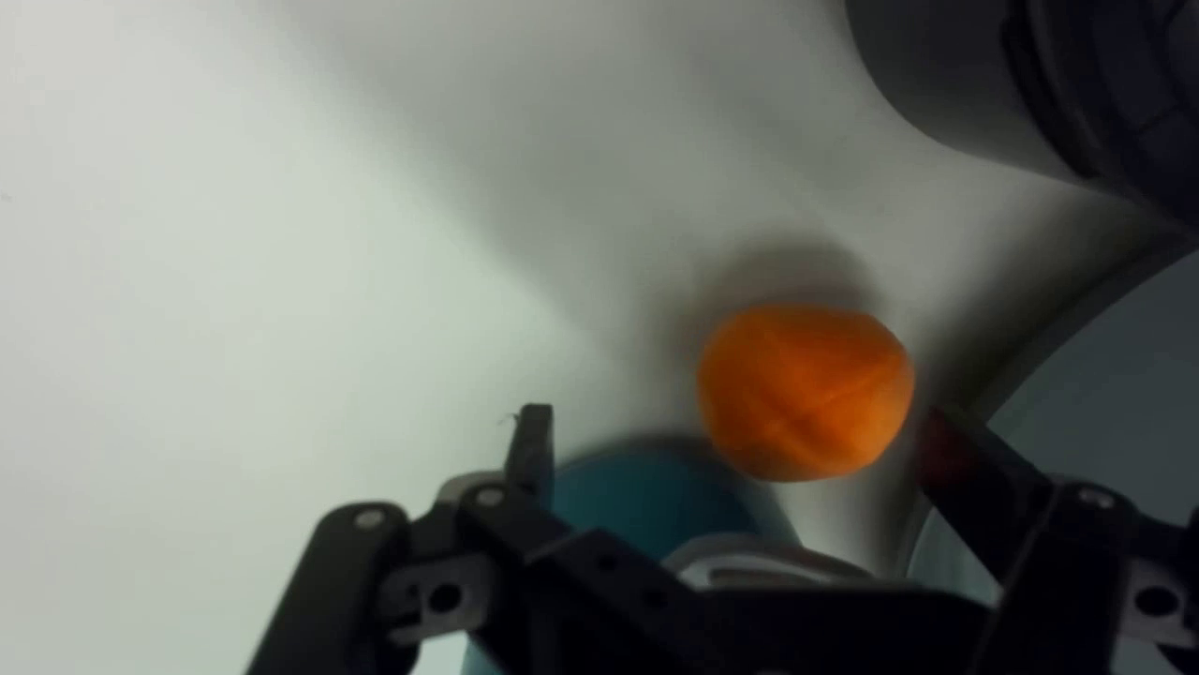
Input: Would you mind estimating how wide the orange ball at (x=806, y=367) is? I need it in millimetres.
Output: About 59 mm.
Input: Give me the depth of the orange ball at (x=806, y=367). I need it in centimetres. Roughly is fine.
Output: About 19 cm.
